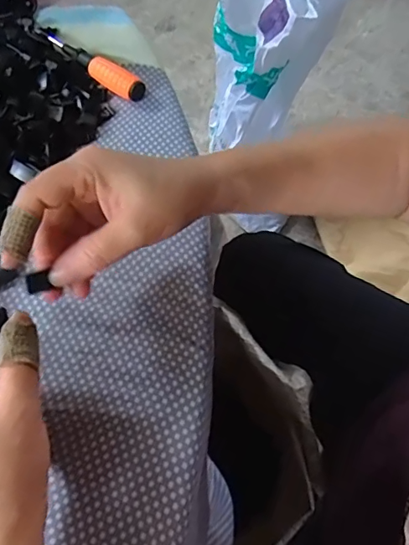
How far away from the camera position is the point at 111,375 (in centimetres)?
31.9

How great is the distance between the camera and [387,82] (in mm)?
1476

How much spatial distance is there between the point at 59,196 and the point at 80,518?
179 millimetres

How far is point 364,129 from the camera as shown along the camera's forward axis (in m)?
0.355

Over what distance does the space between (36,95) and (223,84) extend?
0.764m

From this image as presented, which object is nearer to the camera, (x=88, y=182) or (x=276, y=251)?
(x=88, y=182)

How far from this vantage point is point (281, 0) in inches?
28.31

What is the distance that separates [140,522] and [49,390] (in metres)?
0.093

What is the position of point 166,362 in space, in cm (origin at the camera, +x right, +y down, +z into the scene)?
(-2.4, 5.5, 32.1)

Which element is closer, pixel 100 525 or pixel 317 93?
pixel 100 525

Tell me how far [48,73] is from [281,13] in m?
0.483

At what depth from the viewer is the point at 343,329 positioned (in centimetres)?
65.0

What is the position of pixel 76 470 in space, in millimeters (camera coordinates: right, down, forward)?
(-74, 112, 300)

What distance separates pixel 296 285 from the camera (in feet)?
2.140

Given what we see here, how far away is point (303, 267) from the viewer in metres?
0.646

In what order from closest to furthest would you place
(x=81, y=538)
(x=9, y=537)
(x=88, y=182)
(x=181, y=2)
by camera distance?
(x=9, y=537) < (x=88, y=182) < (x=81, y=538) < (x=181, y=2)

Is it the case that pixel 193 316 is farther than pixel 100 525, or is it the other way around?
pixel 193 316

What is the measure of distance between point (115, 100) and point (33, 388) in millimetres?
264

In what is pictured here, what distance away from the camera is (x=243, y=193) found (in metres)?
0.305

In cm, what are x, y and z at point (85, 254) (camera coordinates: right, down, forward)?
(-6.3, -1.1, 25.9)

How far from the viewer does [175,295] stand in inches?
13.38

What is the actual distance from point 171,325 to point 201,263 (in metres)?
0.049

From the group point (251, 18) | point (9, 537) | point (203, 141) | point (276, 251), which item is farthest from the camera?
point (203, 141)
